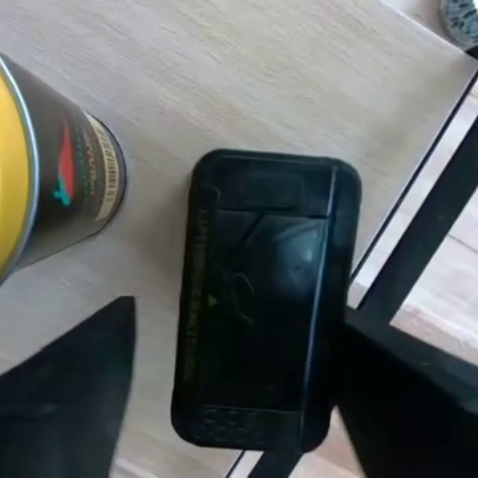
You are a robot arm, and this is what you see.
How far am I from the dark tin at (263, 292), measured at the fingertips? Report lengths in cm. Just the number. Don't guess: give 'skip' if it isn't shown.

2.5

